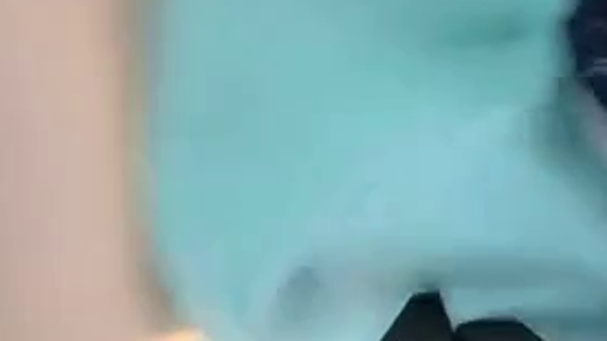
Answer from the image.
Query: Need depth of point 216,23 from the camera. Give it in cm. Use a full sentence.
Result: In this image, the depth of point 216,23 is roughly 14.1 cm.
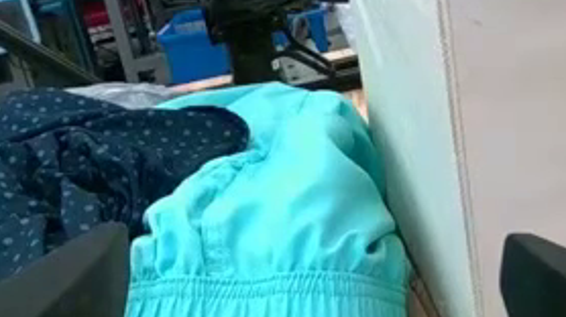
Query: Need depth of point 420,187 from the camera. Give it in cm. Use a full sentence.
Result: In this image, the depth of point 420,187 is roughly 33.7 cm.
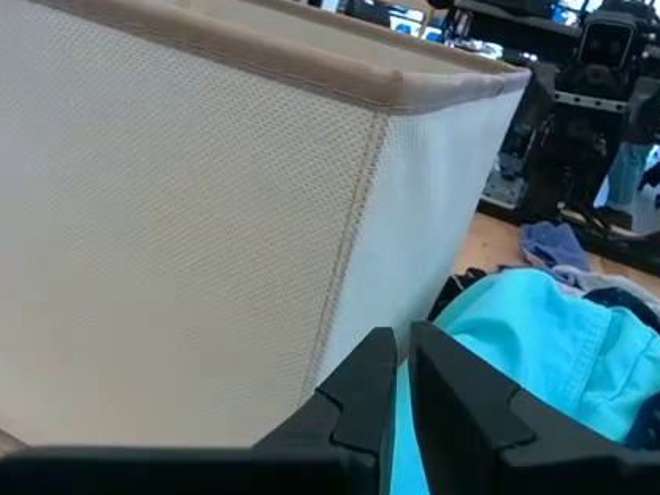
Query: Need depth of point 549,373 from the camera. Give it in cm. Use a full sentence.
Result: In this image, the depth of point 549,373 is roughly 24.0 cm.
